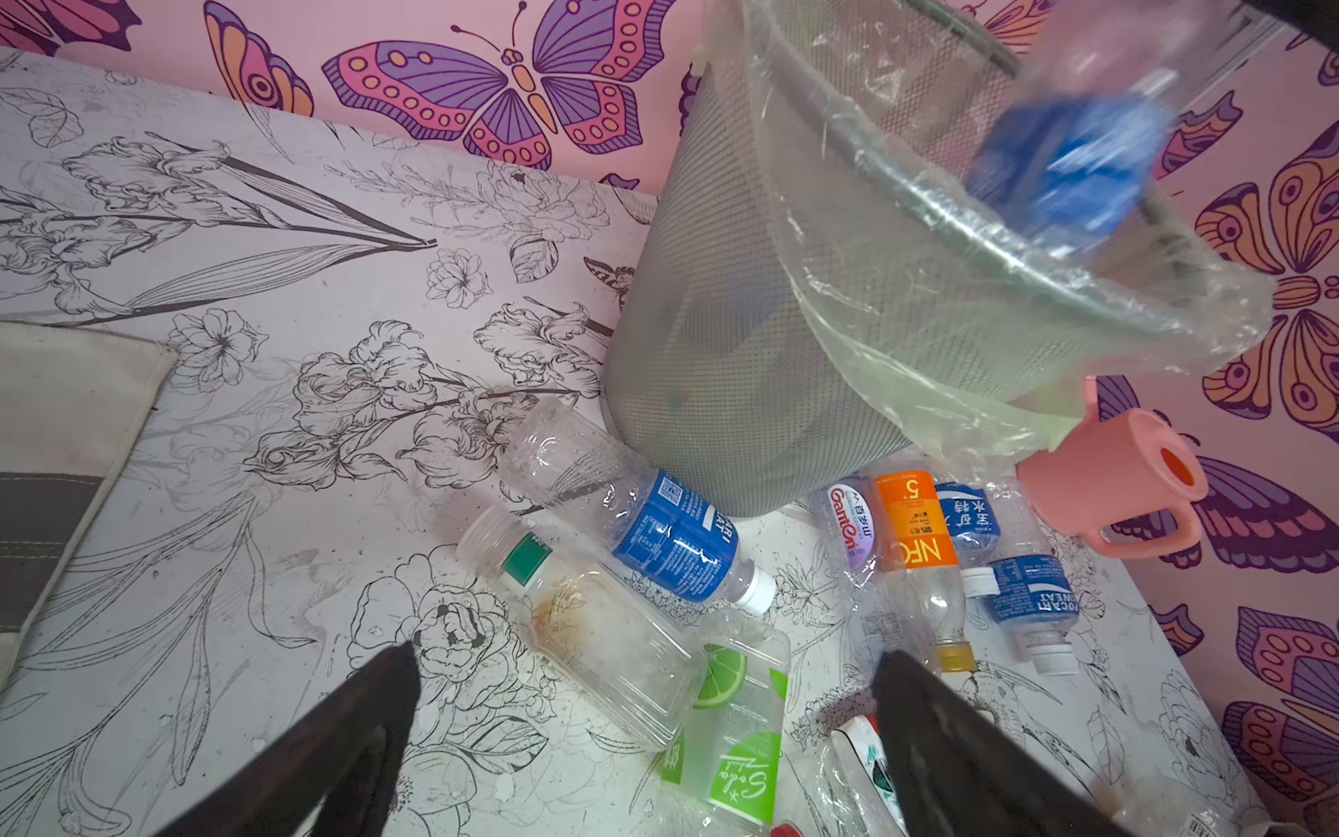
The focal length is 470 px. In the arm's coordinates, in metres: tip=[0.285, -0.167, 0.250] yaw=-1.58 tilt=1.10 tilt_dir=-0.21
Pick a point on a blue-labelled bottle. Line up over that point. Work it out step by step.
Blue-labelled bottle: at (565, 463)
Where the gripper would land: (507, 724)
Error right in the image ≈ 0.015 m
Error up in the image ≈ 0.153 m
Image right, in the arm's axes = (cos(yaw), sin(yaw)) = (cos(-1.58), sin(-1.58)) = (-0.009, -1.000)
Image up, in the arm's axes = (-sin(yaw), cos(yaw)) = (1.000, -0.009)
Move = error right * image right + error up * image up = 0.015 * (-0.009, -1.000) + 0.153 * (1.000, -0.009) = (0.153, -0.016) m
Goal = tip + move = (0.285, -0.167) + (0.153, -0.016) = (0.438, -0.183) m
Length of the move = sqrt(0.153^2 + (-0.016)^2) = 0.154 m
Lined up already (within 0.02 m)? 0.154 >= 0.02, so no
